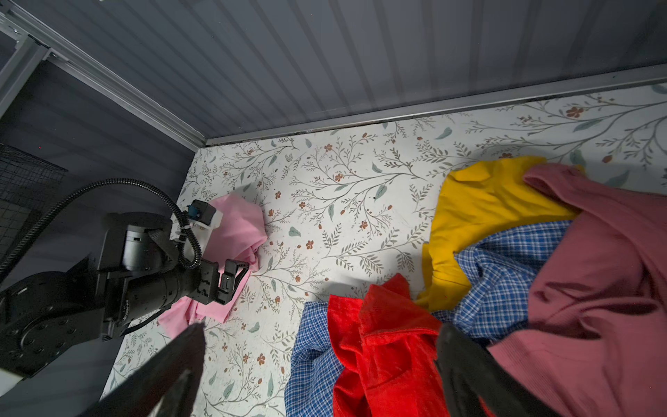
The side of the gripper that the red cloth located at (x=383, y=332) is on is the right.
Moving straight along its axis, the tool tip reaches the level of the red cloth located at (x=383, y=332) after 8.2 centimeters.
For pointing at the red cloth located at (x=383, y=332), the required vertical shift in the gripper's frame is down.
